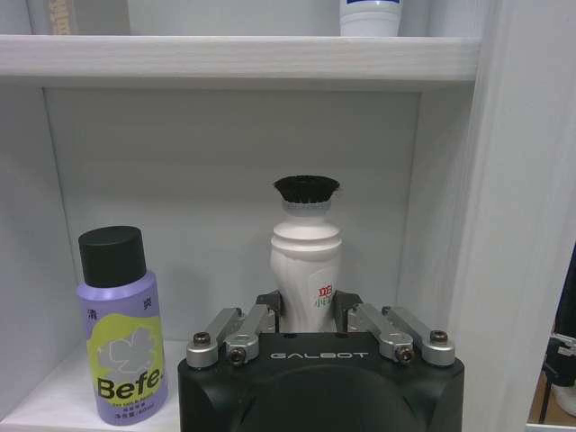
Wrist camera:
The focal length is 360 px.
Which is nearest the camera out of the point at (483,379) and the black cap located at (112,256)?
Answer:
That's the point at (483,379).
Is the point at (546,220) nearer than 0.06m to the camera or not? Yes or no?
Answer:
no
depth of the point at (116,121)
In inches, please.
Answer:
10.1in from the camera.
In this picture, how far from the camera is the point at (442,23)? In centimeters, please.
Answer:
Approximately 18.9cm.
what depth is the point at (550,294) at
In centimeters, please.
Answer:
Roughly 14.7cm from the viewpoint.
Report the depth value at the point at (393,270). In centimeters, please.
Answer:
It's roughly 27.7cm from the lens.
